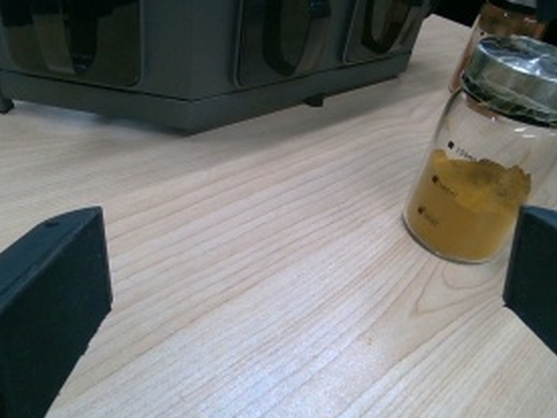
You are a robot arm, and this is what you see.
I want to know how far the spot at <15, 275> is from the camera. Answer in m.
0.065 metres
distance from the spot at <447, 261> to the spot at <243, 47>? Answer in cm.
18.0 centimetres
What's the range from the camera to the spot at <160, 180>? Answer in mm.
259 millimetres
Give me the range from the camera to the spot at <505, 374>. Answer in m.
0.193 metres
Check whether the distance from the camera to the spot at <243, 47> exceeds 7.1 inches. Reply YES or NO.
YES
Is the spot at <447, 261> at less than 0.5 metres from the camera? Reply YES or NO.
YES
